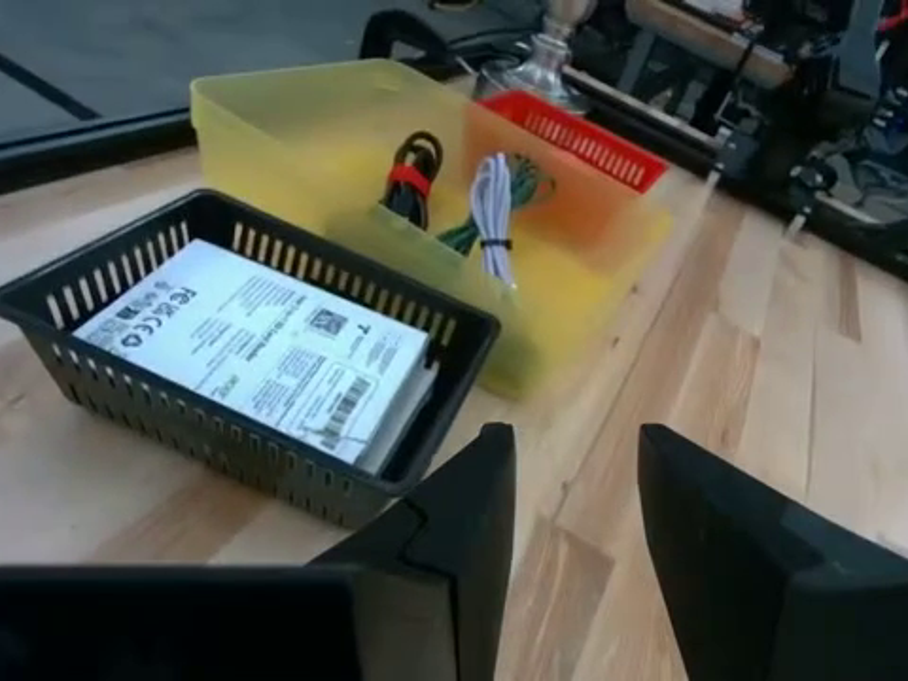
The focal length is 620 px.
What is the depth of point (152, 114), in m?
0.39
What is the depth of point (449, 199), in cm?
46.8
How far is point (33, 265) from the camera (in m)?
0.28
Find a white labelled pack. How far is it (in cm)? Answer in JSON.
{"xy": [267, 345], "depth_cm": 24.5}
